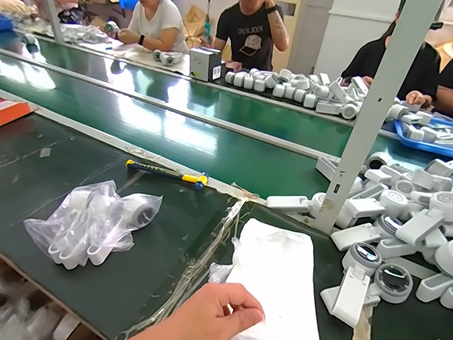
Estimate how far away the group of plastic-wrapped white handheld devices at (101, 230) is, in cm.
55.4
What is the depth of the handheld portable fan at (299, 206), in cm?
65.7
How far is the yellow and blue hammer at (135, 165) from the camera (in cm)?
74.9
